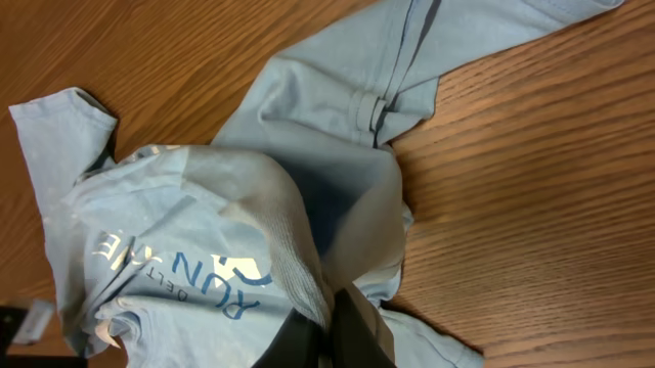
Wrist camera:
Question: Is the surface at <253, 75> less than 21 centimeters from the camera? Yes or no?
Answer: No.

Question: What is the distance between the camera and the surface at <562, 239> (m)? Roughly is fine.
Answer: Looks like 0.21 meters.

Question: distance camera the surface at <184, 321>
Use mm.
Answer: Somewhere near 338 millimeters.

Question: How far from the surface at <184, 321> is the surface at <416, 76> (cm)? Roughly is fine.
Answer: 32 centimeters

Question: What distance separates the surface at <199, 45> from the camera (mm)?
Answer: About 287 millimeters from the camera.

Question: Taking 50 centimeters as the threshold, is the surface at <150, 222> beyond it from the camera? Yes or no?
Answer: No.

